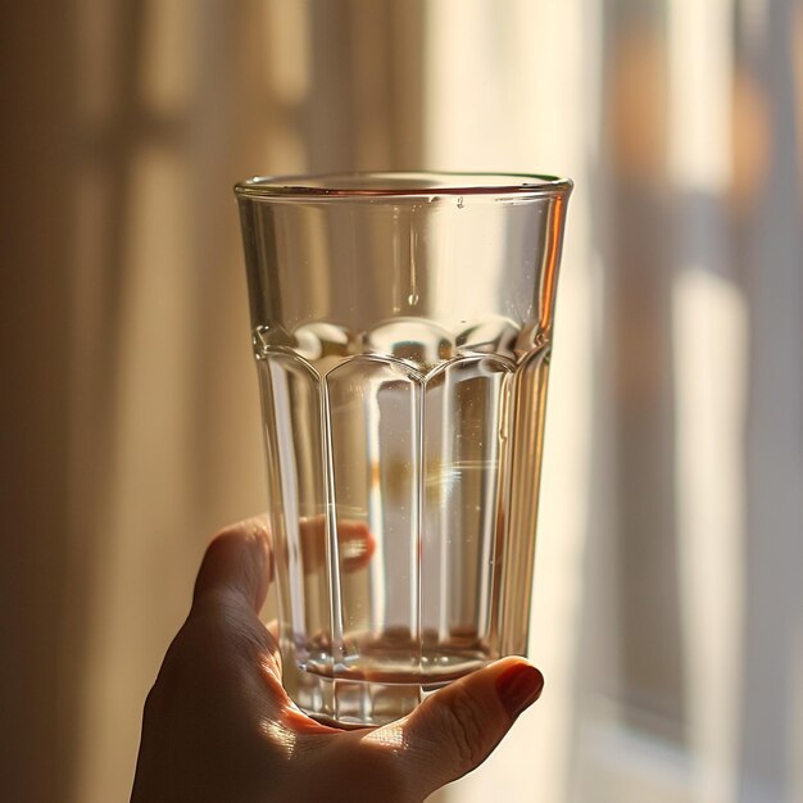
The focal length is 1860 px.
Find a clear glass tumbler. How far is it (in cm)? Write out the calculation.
Position in the image: (402, 423)
Endpoints: (390, 720), (409, 173)
Span in pixels = √((409 - 390)² + (720 - 173)²) = 547 px
Actual span ≈ 13.9 cm
Depth = focal length · actual span / span in pixels = 1860 · 13.9 / 547 = 47.3 cm
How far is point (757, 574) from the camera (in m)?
0.65
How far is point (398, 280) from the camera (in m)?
0.45
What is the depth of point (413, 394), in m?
0.47
